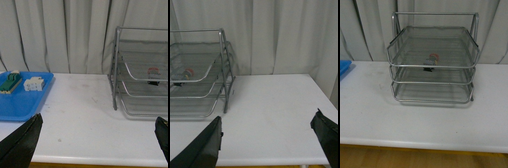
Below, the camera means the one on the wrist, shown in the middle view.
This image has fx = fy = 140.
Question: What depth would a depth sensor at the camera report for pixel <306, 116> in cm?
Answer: 49

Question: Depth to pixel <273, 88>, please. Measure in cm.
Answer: 65

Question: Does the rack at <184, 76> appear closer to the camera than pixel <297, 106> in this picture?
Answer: Yes.

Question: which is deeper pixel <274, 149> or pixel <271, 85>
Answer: pixel <271, 85>

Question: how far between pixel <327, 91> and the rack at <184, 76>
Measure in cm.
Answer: 68

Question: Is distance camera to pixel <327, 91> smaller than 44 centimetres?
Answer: No.

